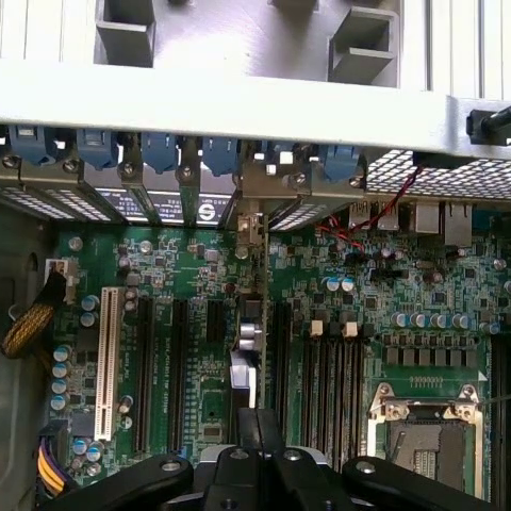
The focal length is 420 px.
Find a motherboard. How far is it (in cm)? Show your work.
Position in the image: (383, 325)
Opposite edges: (54, 361), (491, 354)
Apparent size = √((491 − 54)² + (361 − 354)²) = 437 px
Physical size ≈ 27.2 cm
Distance from the camera = focal length × physical size / apparent size = 420 × 27.2 / 437 = 26.1 cm
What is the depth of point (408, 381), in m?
0.262
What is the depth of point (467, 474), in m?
0.262
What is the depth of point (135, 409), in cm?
24.6
